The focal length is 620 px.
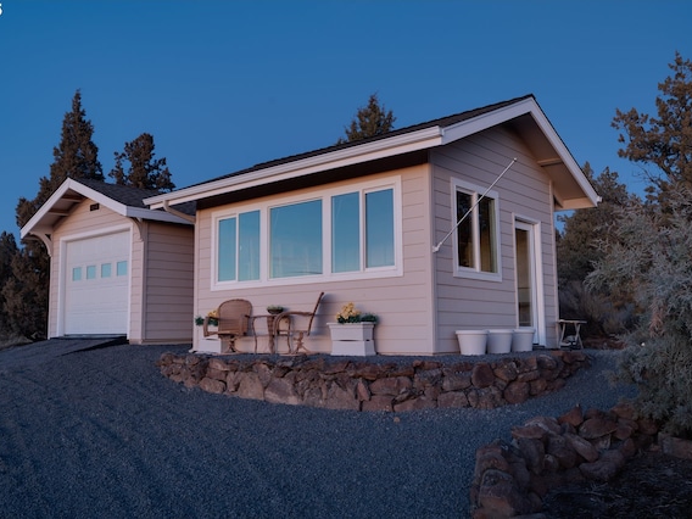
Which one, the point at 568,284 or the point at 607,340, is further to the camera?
the point at 568,284

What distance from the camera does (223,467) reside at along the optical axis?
4732 mm

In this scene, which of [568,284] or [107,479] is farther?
[568,284]

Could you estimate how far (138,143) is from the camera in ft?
74.2

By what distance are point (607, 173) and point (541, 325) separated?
39.1 ft

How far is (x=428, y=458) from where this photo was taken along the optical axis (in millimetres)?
4631

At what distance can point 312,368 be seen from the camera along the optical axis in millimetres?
6745

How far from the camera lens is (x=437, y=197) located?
7.39 meters

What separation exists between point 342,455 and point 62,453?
237 cm

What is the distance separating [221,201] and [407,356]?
4.14 m

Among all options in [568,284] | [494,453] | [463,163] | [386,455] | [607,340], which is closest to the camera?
[494,453]

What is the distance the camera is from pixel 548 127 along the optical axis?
909 cm

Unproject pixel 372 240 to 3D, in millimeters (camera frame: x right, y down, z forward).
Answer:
(323, -233, 7717)

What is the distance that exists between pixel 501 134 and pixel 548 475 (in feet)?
19.1

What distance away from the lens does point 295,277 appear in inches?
334

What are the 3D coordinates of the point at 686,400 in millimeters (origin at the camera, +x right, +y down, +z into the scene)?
(2368, 979, 4382)

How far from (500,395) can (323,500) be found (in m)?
2.82

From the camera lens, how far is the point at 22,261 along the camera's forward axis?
1677 cm

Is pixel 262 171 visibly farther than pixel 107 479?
Yes

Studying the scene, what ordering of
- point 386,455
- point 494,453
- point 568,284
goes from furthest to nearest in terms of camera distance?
point 568,284 → point 386,455 → point 494,453

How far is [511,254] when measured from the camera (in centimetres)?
887

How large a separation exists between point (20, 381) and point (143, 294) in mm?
3280

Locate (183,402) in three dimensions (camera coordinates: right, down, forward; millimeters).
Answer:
(-1887, 1660, 7213)
